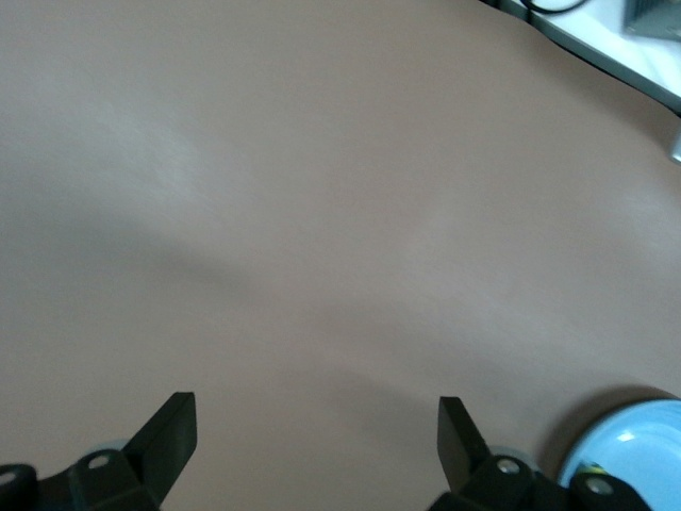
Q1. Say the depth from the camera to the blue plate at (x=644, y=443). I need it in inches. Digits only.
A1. 14.8

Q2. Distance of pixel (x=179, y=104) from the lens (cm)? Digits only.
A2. 34.3

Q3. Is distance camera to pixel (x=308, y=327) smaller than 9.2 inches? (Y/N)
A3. N

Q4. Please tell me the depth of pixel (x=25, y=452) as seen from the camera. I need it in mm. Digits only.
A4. 341

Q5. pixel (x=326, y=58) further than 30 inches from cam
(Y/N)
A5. N

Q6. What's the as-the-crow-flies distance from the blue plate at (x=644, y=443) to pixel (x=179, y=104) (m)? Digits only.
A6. 0.511

